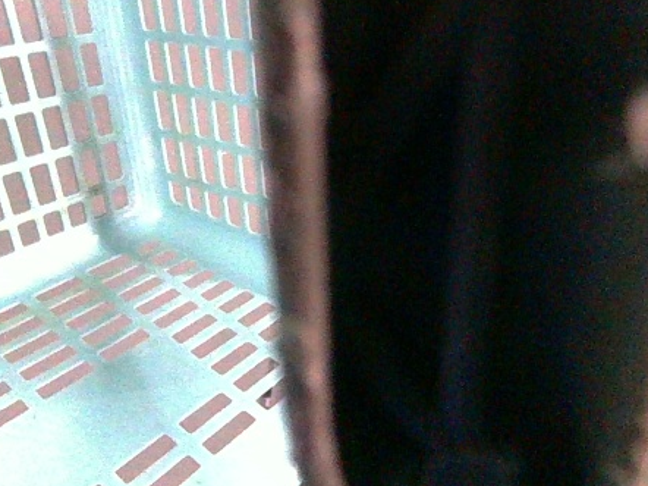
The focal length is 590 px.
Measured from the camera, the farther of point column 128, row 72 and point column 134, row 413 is point column 128, row 72.
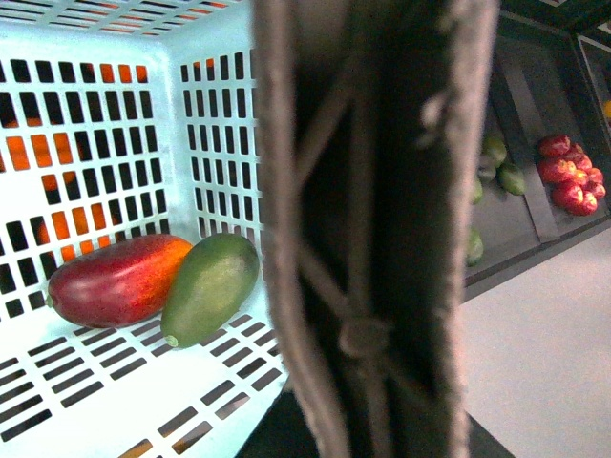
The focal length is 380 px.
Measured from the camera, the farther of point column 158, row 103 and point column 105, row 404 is point column 158, row 103.
